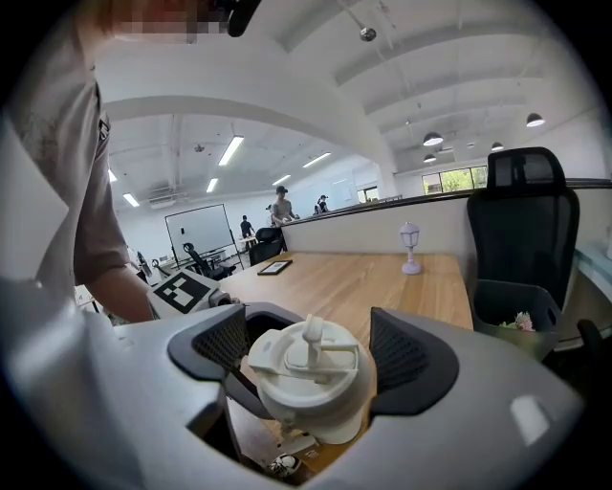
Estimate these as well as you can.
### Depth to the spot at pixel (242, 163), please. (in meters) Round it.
I'd estimate 4.94m.

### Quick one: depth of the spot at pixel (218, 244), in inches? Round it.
The camera is 110in from the spot at pixel (218, 244).

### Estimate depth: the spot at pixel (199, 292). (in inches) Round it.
It's about 6in away.

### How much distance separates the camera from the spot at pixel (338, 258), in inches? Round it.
Its depth is about 33in.

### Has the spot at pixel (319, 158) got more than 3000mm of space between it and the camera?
yep

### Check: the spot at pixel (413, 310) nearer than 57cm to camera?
yep

